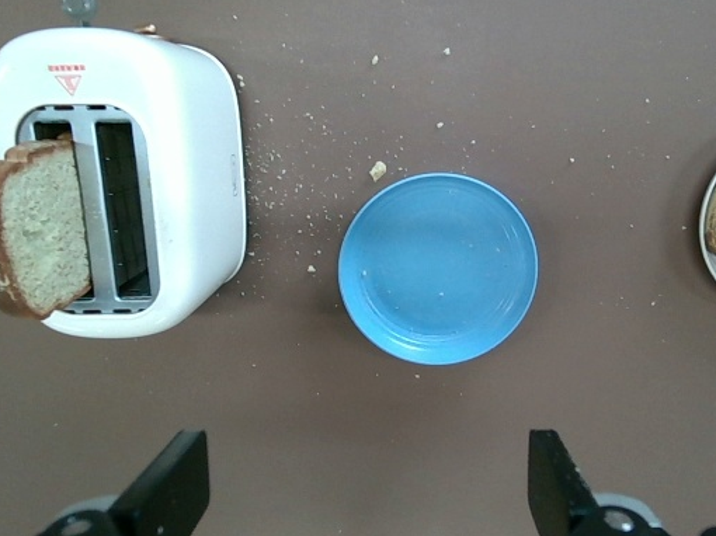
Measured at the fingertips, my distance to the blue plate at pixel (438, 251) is 39 centimeters.
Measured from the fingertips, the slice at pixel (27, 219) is 28 centimeters away.
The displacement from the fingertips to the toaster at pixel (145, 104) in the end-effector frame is 16 centimeters left, 13 centimeters up and 21 centimeters forward.
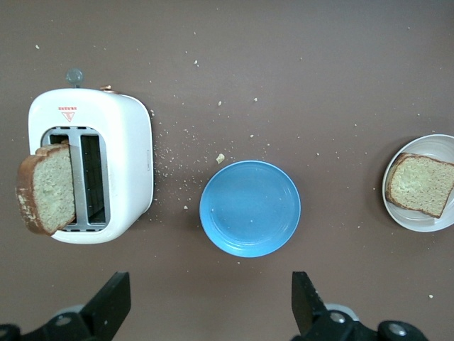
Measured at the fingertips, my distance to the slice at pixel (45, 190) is 27 centimeters.
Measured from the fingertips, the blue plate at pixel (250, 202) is 39 centimeters away.
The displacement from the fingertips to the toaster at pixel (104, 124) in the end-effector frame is 16 centimeters left, 11 centimeters up and 21 centimeters forward.
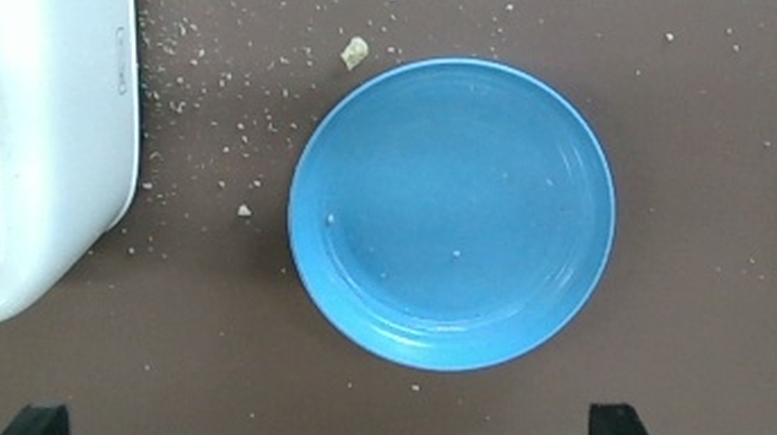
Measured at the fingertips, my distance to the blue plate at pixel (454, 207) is 39 centimeters.
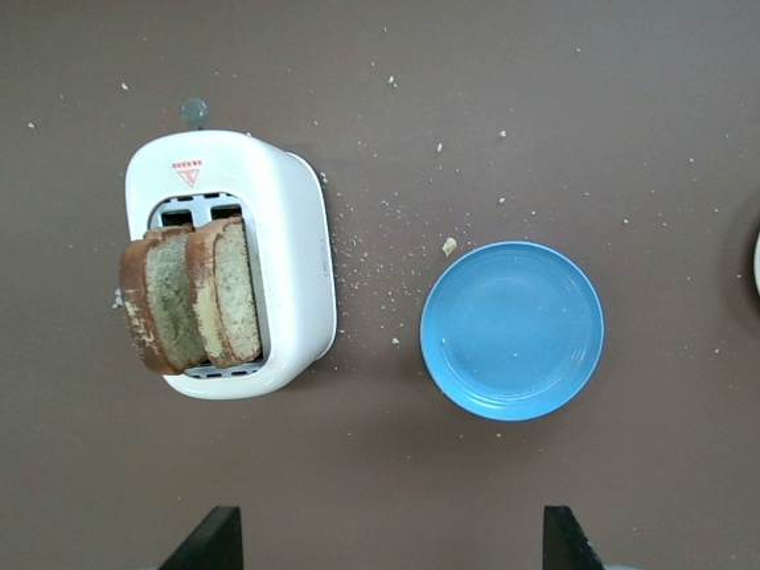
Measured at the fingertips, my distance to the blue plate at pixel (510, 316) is 42 centimeters.
